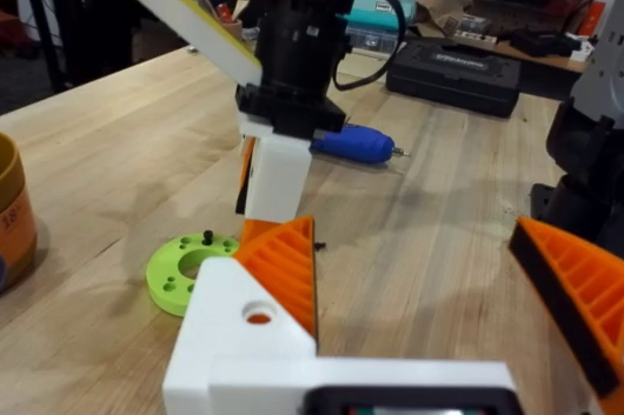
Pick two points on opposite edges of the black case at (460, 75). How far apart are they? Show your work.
True span ≈ 22.9 cm
Edge pixels: (395, 59), (518, 90)
Span in the image = √((518 − 395)² + (90 − 59)²) = 127 px
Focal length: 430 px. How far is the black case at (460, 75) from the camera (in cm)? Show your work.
Depth = focal length × true span / span in the image = 430 × 22.9 / 127 = 77.5 cm
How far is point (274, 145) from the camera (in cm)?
26.8
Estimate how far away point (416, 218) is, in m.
0.501
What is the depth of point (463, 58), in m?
0.892
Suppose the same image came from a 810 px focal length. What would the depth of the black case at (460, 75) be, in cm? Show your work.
Depth = focal length × true span / span in the image = 810 × 22.9 / 127 = 146.1 cm
